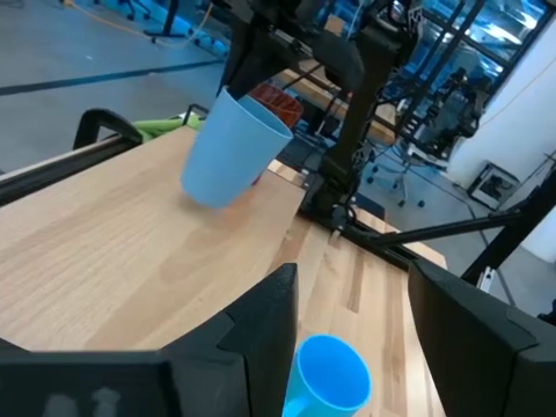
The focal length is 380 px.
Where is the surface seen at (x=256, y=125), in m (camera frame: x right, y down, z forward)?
(-0.018, -0.071, 0.329)

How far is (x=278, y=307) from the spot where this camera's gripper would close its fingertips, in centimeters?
3.7

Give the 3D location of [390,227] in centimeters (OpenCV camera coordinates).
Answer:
(29.8, 5.0, 96.3)

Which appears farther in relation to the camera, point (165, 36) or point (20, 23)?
point (165, 36)

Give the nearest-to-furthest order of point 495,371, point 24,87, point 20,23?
point 495,371
point 24,87
point 20,23

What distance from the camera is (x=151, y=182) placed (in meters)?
0.404

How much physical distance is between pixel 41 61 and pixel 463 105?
3.020 m

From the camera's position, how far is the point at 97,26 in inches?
166.83

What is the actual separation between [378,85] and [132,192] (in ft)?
1.306

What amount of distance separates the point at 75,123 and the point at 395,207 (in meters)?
2.905

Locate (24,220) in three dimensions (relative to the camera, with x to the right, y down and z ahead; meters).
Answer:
(-0.187, 0.009, 0.298)

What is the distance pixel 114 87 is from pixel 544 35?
5265 mm

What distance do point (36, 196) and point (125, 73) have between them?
142.93 inches

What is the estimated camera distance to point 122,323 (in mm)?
258

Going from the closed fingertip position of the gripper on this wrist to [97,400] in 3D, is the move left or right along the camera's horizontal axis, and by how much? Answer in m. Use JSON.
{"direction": "left", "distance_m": 0.039}

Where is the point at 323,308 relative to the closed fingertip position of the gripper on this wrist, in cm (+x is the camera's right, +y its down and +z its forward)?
(5.3, 14.1, 49.0)

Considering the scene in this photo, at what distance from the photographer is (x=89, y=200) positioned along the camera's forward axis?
343mm

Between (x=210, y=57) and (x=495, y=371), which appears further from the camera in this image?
(x=210, y=57)

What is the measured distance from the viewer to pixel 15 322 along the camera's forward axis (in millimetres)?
232

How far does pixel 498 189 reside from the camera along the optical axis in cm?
568.1

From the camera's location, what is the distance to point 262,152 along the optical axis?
346 mm

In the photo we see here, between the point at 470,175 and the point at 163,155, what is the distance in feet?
20.290

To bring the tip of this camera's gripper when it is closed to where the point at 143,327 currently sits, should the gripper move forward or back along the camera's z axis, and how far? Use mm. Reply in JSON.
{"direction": "forward", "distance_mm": 155}

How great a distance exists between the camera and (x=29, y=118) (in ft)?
7.660

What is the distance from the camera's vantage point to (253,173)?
0.364 metres

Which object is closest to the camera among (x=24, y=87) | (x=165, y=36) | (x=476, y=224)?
(x=476, y=224)
